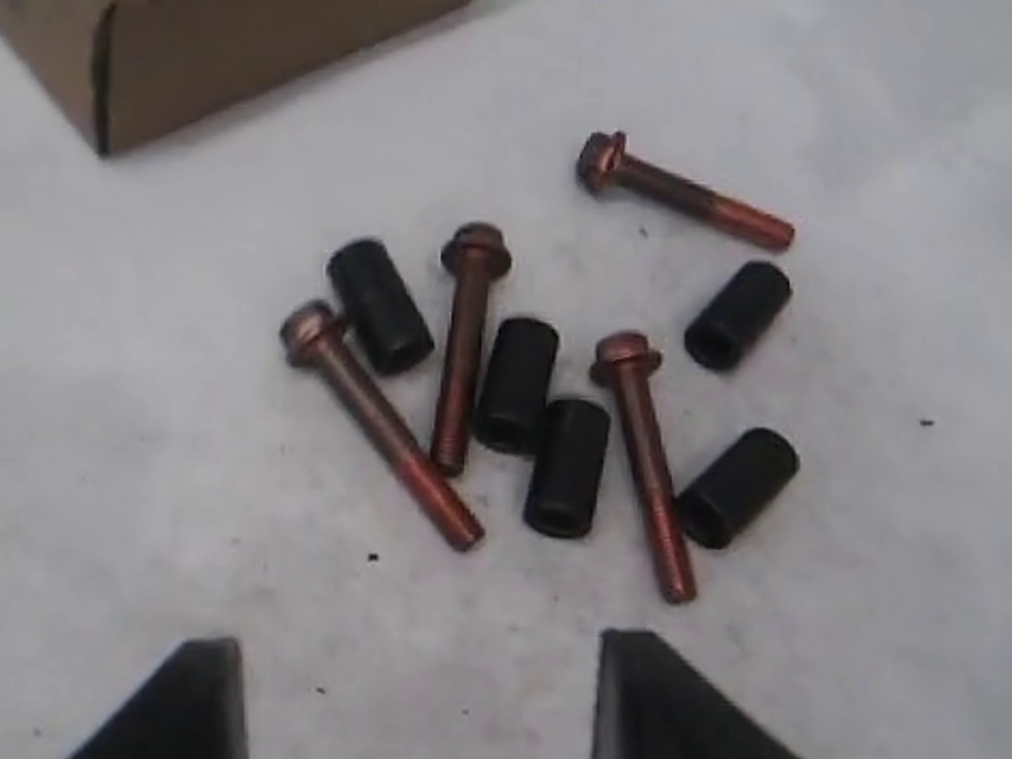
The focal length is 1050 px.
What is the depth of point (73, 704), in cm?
21.7
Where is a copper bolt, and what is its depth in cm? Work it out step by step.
Pixel: (313, 332)
Opposite edges: (294, 315), (482, 531)
Span in pixels = sqrt((482 - 294)^2 + (531 - 315)^2) = 286 px
Real span ≈ 6.9 cm
Distance from the camera = focal length * real span / span in pixels = 1050 * 6.9 / 286 = 25.3 cm
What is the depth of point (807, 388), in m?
0.30
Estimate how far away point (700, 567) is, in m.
0.27
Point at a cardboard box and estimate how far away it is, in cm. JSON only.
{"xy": [142, 43], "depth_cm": 26.0}
